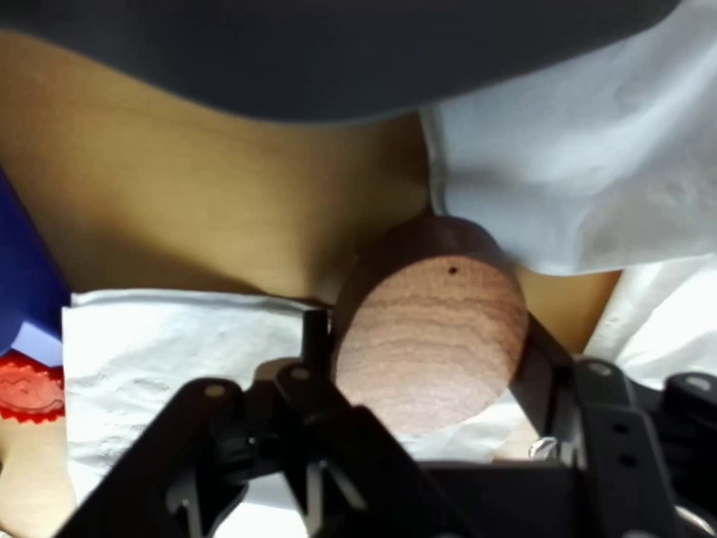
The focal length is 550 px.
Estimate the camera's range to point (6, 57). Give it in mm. Around 113 millimeters
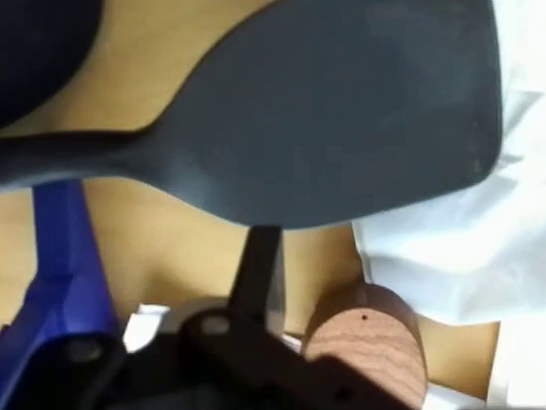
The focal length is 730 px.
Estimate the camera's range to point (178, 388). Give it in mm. Around 115 millimeters
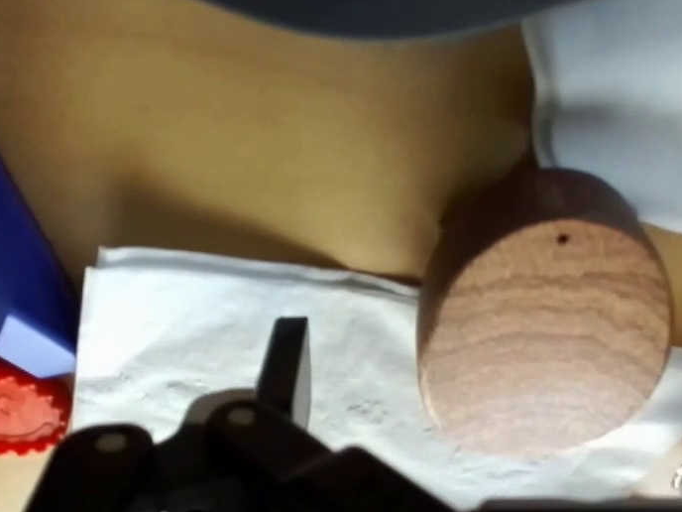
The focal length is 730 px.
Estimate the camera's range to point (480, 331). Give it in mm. Around 142 millimeters
